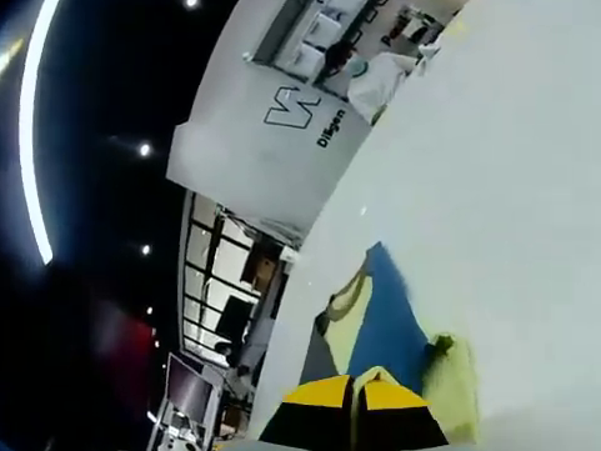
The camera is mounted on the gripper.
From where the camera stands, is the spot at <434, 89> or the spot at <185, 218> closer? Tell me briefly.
Should be the spot at <434, 89>.
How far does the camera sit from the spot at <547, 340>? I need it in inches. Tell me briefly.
Close to 3.0 inches.
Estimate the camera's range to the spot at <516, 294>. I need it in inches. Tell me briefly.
Roughly 4.4 inches.
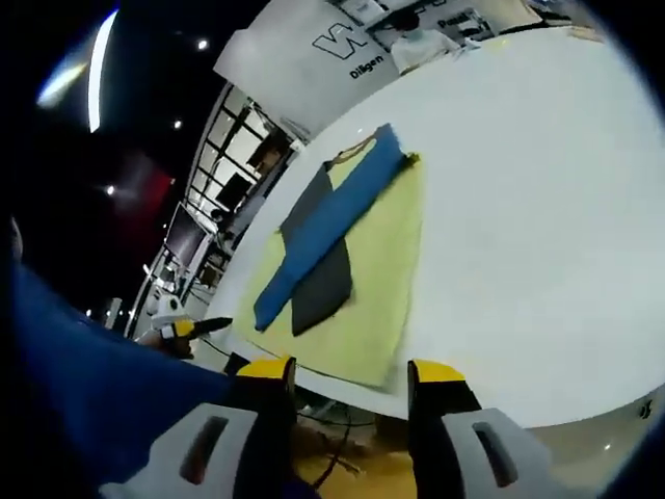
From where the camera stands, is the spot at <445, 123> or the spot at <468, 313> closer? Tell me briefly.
Should be the spot at <468, 313>.
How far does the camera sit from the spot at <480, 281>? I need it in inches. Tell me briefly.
Close to 4.7 inches.
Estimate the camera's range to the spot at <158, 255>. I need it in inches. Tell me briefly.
Roughly 185.6 inches.
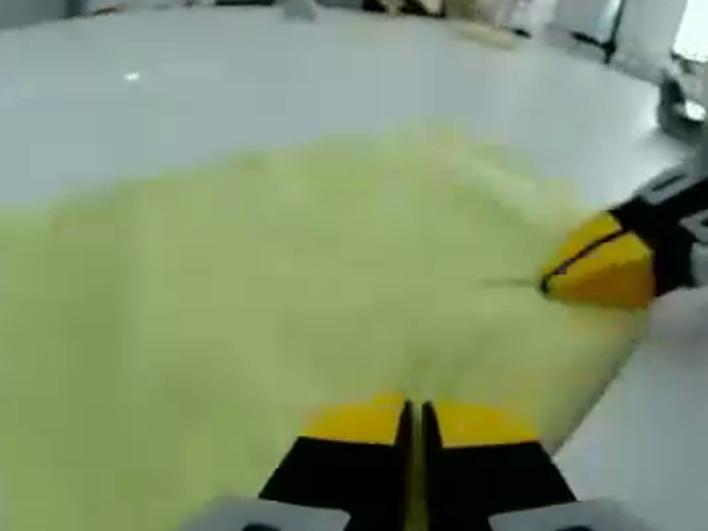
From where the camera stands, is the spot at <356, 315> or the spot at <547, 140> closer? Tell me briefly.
Should be the spot at <356, 315>.
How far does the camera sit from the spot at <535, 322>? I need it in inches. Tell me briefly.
Close to 6.6 inches.
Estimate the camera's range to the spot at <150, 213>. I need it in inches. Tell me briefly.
Roughly 7.6 inches.
